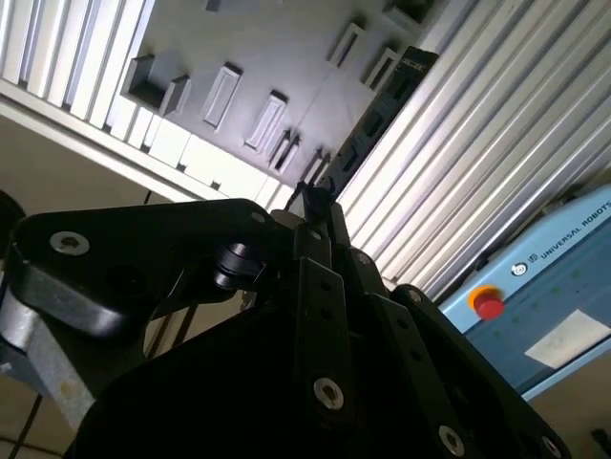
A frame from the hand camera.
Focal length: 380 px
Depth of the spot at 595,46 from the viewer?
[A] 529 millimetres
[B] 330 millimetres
[B]
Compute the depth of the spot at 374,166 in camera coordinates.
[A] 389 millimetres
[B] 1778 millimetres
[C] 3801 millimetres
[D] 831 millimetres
[A]
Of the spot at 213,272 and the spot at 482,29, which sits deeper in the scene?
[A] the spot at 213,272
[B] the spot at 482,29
[B]
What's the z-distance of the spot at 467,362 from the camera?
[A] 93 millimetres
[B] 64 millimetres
[A]
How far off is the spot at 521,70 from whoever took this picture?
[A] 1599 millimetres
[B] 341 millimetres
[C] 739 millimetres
[B]
